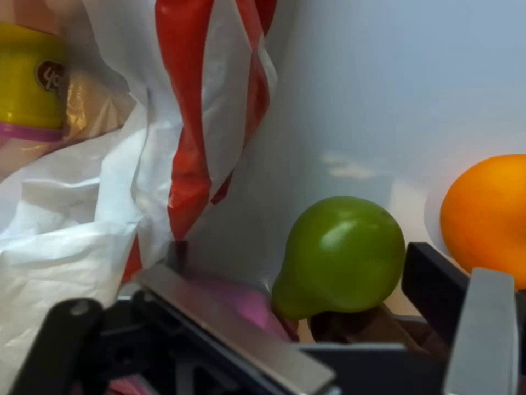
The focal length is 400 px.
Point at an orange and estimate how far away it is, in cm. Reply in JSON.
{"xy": [506, 214], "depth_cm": 21.1}
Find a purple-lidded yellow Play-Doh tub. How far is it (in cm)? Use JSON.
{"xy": [19, 82], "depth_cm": 20.7}
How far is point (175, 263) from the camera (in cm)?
13.6
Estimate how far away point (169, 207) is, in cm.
18.6
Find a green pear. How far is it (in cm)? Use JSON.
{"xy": [341, 252], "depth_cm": 16.7}
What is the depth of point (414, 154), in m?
0.250
